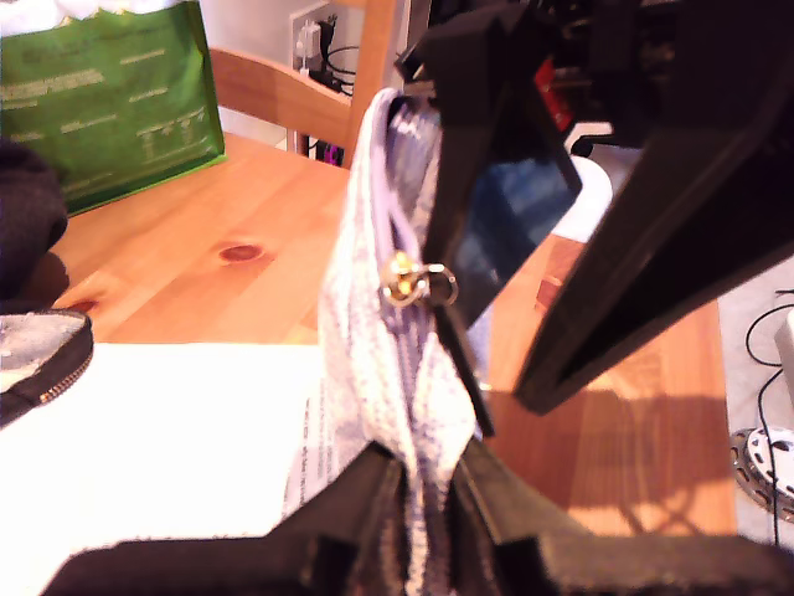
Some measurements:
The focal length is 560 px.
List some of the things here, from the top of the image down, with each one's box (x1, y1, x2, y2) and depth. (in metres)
wooden chair: [211, 0, 396, 168]; 0.603 m
green bag: [0, 1, 225, 214]; 0.396 m
black fabric item: [0, 138, 67, 299]; 0.313 m
black zipper pouch: [0, 309, 93, 428]; 0.302 m
white paper sheet: [0, 344, 320, 596]; 0.290 m

